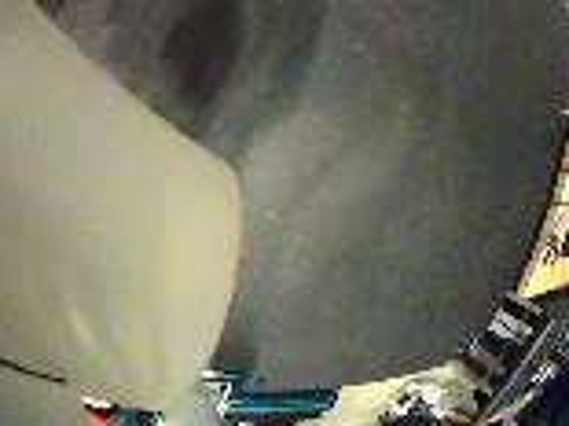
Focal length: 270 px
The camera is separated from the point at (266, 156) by 11.4 inches.
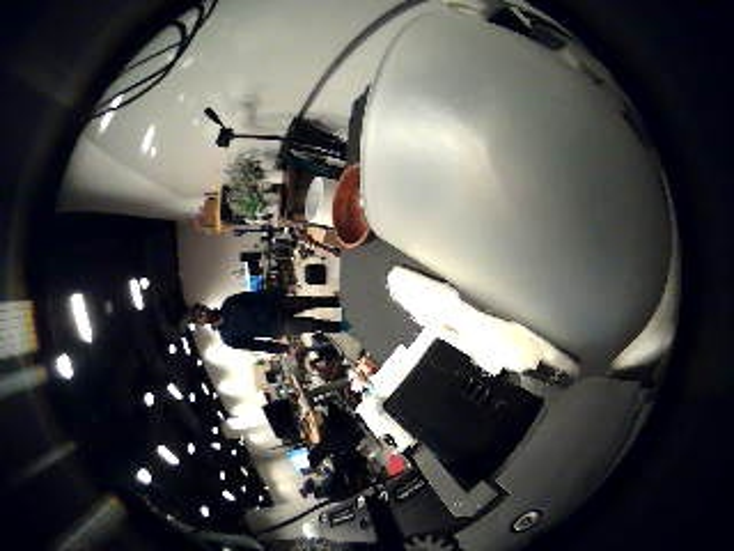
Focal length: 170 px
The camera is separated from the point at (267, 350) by 54.8 inches.
